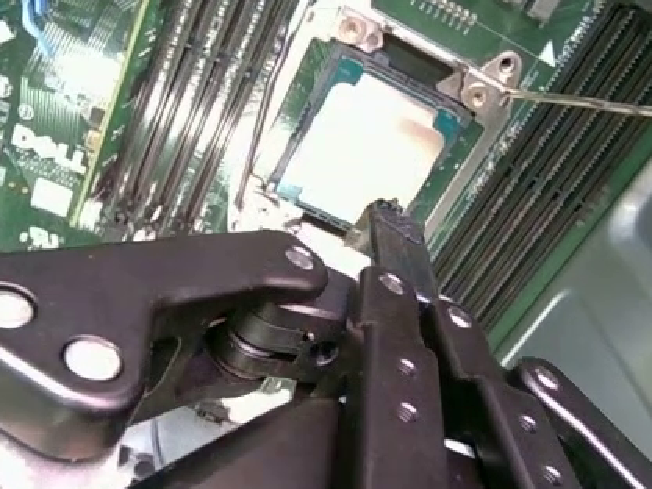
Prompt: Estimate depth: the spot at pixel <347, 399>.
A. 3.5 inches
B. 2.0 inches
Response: A.

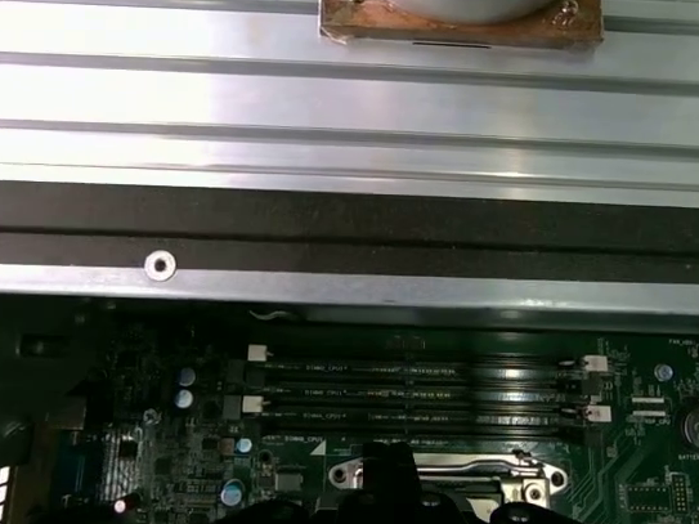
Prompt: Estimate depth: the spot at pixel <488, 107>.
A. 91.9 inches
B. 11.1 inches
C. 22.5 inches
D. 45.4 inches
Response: B.

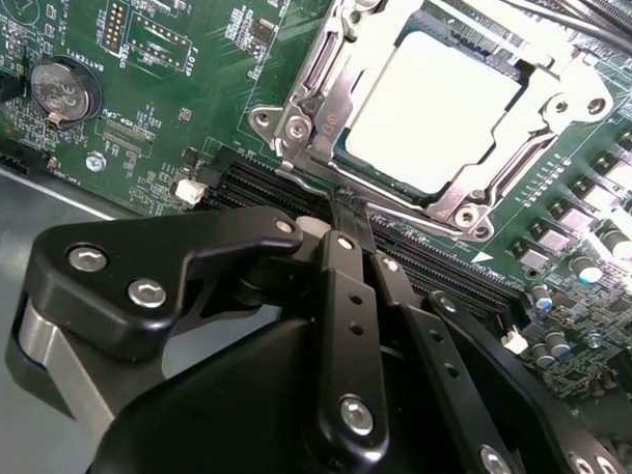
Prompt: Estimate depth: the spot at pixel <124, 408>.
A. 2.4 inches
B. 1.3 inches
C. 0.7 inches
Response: A.

